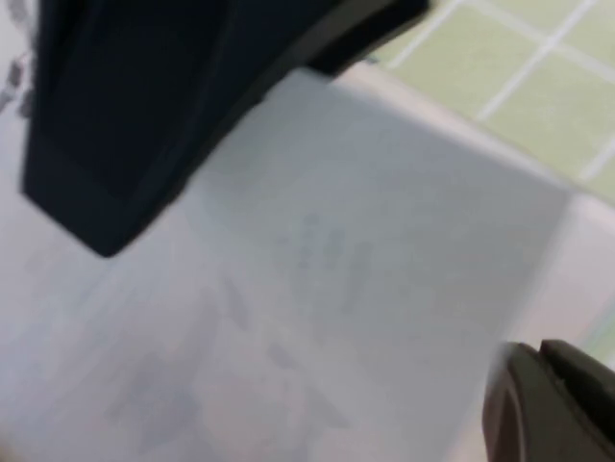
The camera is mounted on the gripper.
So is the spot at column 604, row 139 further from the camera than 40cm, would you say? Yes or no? no
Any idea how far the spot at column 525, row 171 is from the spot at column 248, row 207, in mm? ~119mm
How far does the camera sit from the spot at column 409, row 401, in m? ~0.211m
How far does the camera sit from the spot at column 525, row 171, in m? ~0.242m
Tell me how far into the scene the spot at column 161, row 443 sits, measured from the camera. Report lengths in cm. ~22.7cm
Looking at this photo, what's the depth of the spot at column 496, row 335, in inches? ~8.4in
